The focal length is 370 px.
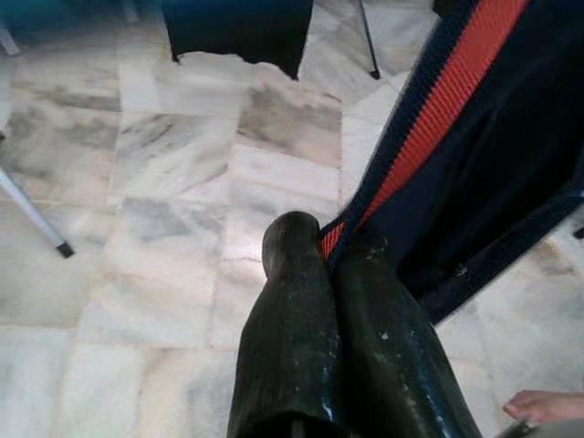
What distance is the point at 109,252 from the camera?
0.859 meters

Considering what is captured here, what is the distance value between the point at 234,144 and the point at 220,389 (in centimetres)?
64.6

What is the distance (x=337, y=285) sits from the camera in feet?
0.231

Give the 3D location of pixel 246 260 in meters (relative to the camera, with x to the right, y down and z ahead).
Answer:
(-0.115, 0.098, 0.878)

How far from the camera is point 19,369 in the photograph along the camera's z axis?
28.24 inches

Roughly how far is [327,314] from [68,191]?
105.6 cm

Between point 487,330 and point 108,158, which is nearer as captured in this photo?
point 487,330

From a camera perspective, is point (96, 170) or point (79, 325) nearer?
point (79, 325)

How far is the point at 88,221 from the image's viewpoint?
89.6 centimetres

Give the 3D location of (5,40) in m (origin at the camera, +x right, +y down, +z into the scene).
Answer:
(-0.917, -0.568, 1.164)

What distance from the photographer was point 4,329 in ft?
2.474

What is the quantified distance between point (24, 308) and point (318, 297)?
93.9cm

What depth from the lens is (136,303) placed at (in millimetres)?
804

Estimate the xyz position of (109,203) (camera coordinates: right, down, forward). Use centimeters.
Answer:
(-46.7, -3.9, 92.5)

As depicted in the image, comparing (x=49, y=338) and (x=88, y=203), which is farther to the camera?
(x=88, y=203)

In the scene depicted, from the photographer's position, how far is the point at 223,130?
1.090 m

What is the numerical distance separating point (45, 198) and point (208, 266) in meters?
0.460

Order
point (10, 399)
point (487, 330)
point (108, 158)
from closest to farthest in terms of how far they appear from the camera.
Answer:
point (10, 399) → point (487, 330) → point (108, 158)

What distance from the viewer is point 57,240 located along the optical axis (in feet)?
2.677

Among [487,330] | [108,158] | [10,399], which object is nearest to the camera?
[10,399]

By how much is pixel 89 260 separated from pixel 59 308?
0.118 meters

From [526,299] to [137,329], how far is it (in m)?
0.909

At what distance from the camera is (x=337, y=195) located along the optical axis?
998 millimetres
